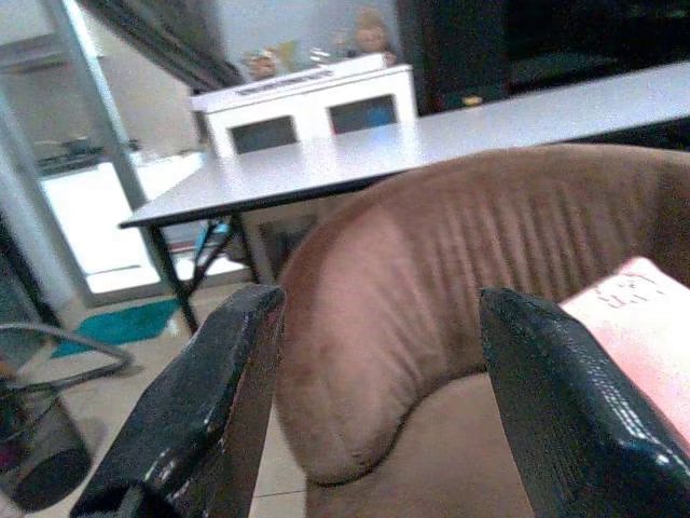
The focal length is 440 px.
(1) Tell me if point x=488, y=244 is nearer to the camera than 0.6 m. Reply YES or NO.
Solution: NO
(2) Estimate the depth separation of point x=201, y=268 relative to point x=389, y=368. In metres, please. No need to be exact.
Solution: 0.54 m
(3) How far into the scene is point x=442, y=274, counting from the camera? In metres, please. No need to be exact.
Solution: 0.75 m
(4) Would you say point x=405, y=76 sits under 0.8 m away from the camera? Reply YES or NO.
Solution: NO
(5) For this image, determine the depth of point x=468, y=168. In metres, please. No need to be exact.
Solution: 0.80 m
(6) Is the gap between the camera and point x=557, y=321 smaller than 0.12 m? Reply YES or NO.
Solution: YES
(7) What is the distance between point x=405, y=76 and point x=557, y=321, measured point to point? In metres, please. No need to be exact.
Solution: 1.50 m
